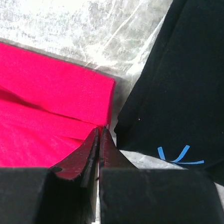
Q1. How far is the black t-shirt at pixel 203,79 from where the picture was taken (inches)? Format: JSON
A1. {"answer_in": 4.8}

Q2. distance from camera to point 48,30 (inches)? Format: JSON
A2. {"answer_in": 5.5}

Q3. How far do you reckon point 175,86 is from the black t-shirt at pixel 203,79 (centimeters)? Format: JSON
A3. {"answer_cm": 1.9}

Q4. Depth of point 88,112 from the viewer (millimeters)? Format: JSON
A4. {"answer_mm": 154}

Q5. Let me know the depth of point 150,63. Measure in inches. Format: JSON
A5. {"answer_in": 4.9}

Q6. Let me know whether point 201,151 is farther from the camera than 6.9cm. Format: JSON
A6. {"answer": true}

